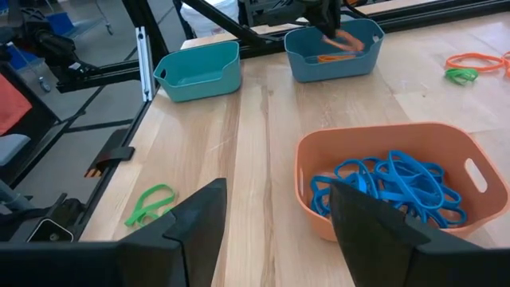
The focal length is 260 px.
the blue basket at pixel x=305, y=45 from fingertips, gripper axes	8.2 centimeters to the right, 6.1 centimeters up and 41.9 centimeters forward.
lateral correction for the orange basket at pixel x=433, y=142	Right.
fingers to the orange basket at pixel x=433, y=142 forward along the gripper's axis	14.1 centimeters.
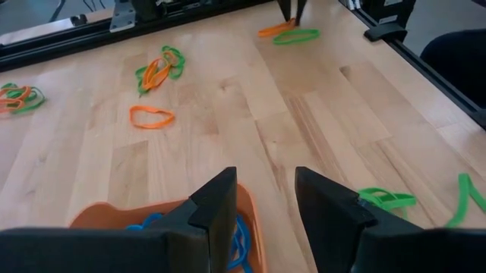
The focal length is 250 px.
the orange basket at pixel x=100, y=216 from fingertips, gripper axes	13.6 centimeters to the left, 8.0 centimeters down and 7.9 centimeters forward.
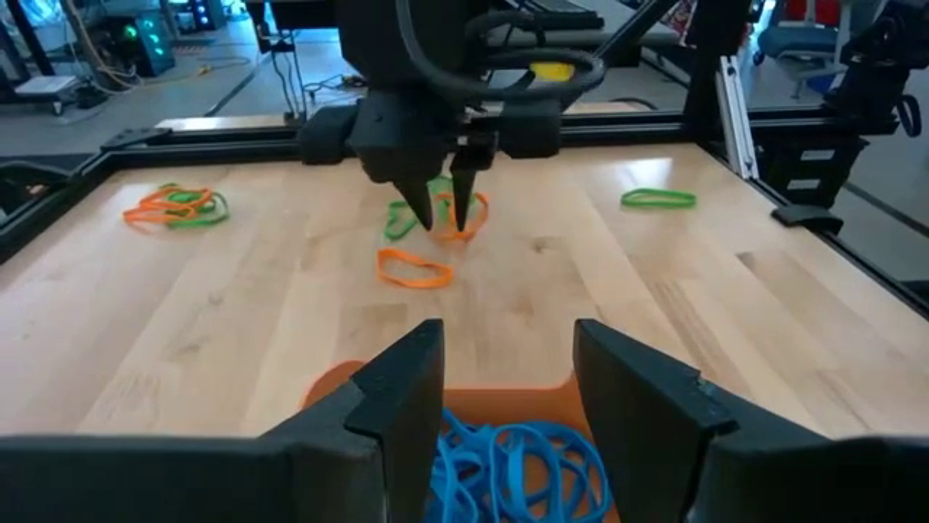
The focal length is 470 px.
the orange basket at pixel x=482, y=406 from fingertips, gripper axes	0.3 centimeters to the left, 9.5 centimeters down and 10.7 centimeters forward.
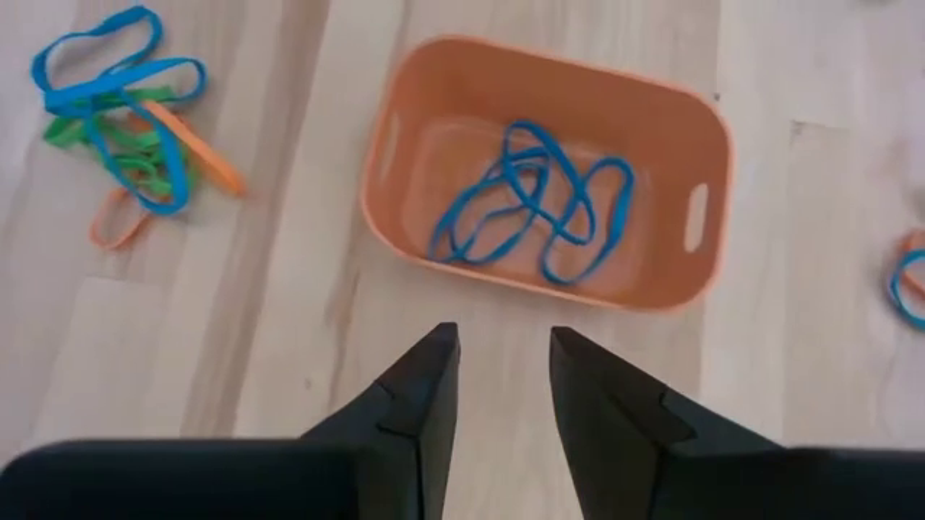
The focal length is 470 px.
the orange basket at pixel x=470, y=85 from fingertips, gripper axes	0.8 centimeters to the left, 5.7 centimeters up and 15.5 centimeters forward.
